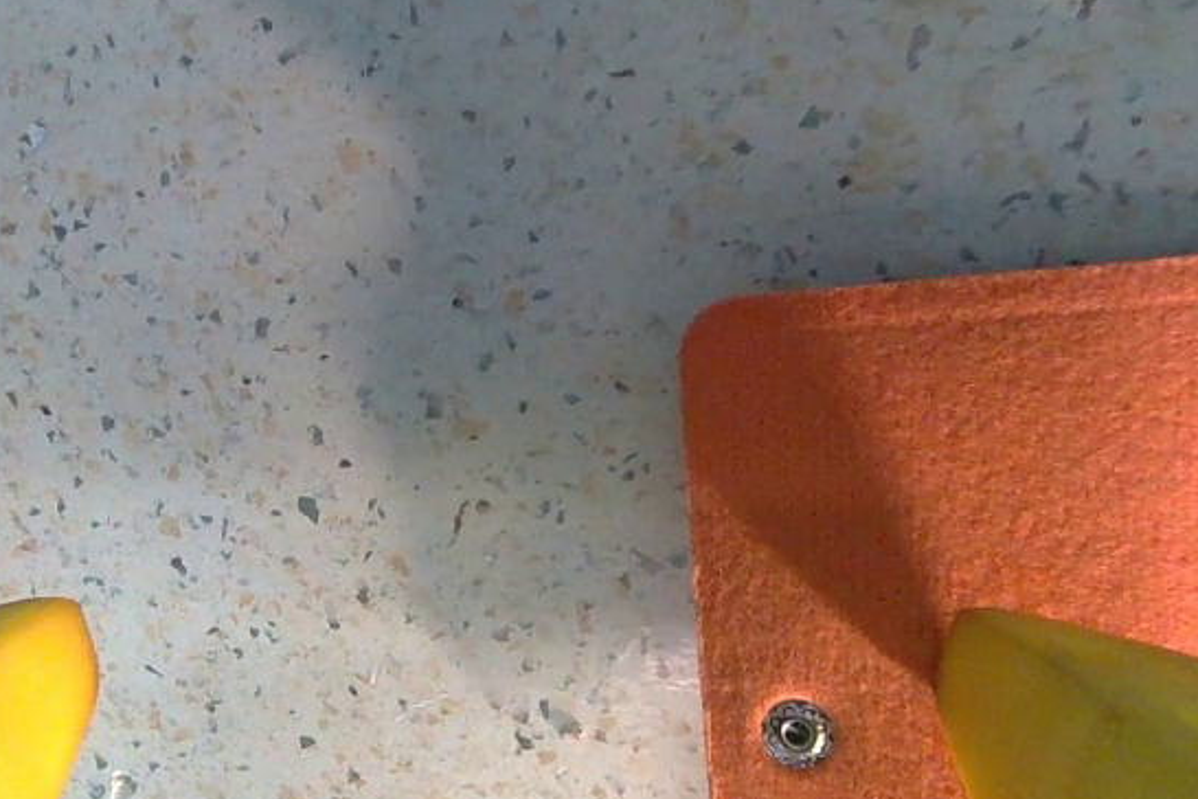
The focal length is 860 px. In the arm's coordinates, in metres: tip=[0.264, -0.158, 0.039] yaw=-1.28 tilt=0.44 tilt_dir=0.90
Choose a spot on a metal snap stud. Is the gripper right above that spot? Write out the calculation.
Metal snap stud: at (797, 732)
Going straight down, the gripper lands at: (566, 557)
Offset right in the picture ≈ 0.031 m
Offset up in the picture ≈ -0.014 m
Picture right, in the arm's axes = (cos(yaw), sin(yaw)) = (cos(-1.28), sin(-1.28)) = (0.287, -0.958)
Picture up, in the arm's axes = (-sin(yaw), cos(yaw)) = (0.958, 0.287)
Move = offset right × picture right + offset up × picture up = 0.031 × (0.287, -0.958) + (-0.014) × (0.958, 0.287) = (-0.005, -0.034) m
Target = tip + move = (0.264, -0.158) + (-0.005, -0.034) = (0.259, -0.192) m
Length of the move = √((-0.005)² + (-0.034)²) = 0.034 m
Lined up (within 0.02 m)? 0.034 ≥ 0.02, so no
